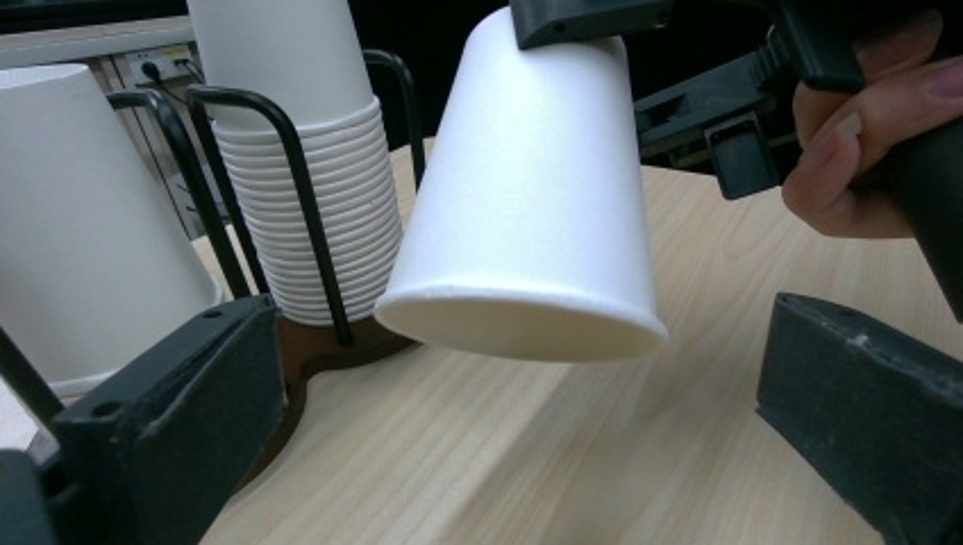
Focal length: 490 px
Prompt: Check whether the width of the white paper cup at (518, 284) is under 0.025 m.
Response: No

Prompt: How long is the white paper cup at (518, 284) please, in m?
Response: 0.091 m or so.

